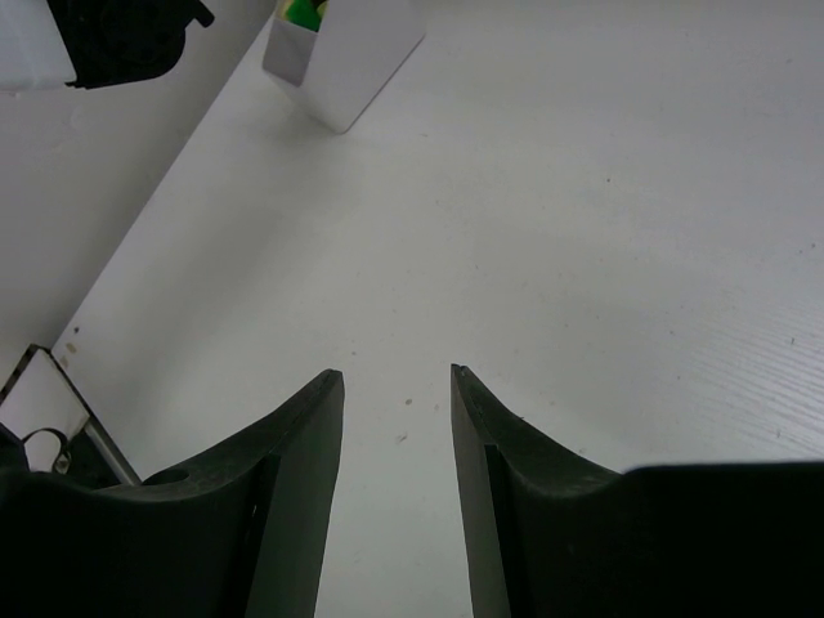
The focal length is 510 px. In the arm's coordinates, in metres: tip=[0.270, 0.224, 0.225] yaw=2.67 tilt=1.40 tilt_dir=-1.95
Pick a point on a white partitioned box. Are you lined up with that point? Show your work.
White partitioned box: at (330, 70)
Spot straight below the gripper: (565, 484)
Offset right in the image ~ -0.147 m
Offset up in the image ~ 0.379 m
Image right, in the arm's axes = (cos(yaw), sin(yaw)) = (cos(2.67), sin(2.67)) = (-0.891, 0.454)
Image up, in the arm's axes = (-sin(yaw), cos(yaw)) = (-0.454, -0.891)
Move = offset right * image right + offset up * image up = -0.147 * (-0.891, 0.454) + 0.379 * (-0.454, -0.891) = (-0.041, -0.404) m
Goal = tip + move = (0.270, 0.224) + (-0.041, -0.404) = (0.229, -0.180) m
Length of the move = sqrt((-0.041)**2 + (-0.404)**2) = 0.406 m
Lined up (within 0.02 m)? 0.406 >= 0.02, so no
